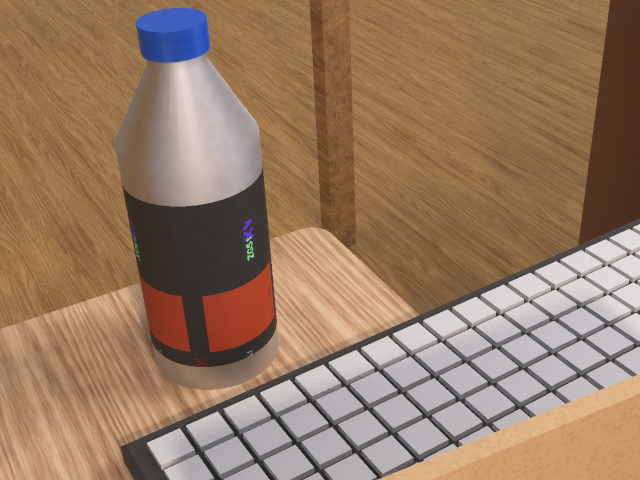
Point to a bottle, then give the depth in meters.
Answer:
(197, 210), 0.398 meters

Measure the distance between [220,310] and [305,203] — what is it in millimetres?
1723

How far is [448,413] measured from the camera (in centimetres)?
41.0

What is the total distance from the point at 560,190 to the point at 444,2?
1370mm

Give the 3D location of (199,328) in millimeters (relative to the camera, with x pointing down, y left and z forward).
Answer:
(42, 57, 434)

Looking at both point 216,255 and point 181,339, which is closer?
point 216,255

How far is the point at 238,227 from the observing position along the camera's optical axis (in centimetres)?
41.2

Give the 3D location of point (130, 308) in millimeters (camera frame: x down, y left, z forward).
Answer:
(39, 107, 515)

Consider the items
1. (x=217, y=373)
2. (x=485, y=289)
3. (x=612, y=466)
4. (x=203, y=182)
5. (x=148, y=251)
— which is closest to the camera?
(x=612, y=466)

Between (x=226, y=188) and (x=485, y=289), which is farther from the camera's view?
(x=485, y=289)

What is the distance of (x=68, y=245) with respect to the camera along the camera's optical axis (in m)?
2.043

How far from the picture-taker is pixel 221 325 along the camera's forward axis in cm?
43.4

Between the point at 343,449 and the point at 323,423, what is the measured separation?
18mm

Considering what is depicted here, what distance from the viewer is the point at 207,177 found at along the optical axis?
1.284ft

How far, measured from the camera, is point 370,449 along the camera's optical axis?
0.394m

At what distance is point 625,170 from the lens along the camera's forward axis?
1144mm

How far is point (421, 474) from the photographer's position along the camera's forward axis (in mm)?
246

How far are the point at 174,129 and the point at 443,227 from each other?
168.2 cm
